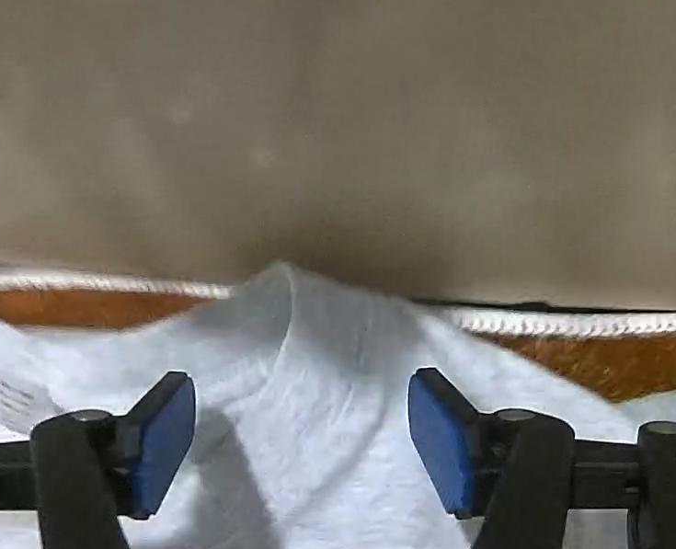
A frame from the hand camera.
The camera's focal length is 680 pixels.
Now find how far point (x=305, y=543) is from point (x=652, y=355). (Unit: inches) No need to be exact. 4 in
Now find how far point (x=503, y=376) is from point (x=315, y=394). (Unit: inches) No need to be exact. 2 in
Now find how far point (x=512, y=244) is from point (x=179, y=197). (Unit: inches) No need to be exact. 3 in
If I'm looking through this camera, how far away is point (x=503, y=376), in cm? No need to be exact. 17 cm
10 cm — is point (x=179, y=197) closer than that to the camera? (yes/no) no
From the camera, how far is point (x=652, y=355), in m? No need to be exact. 0.17 m
